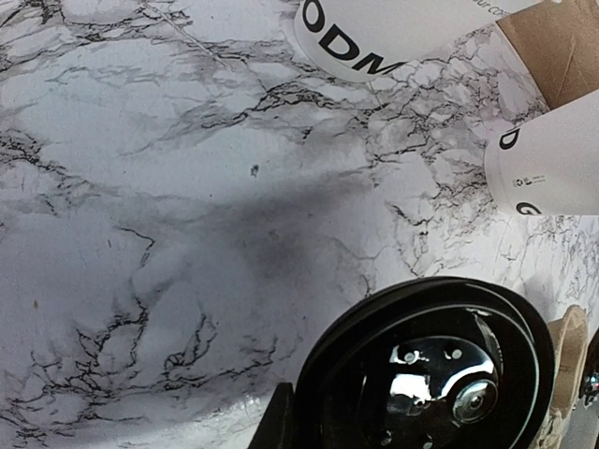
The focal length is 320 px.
**L/R offset to the cup at pixel (358, 39) from the tips? Round it.**
Looks like 2 cm right.

**Tell me how much farther the gripper must advance to line up with the cup at pixel (358, 39). Round it.**
8 cm along the approach axis.

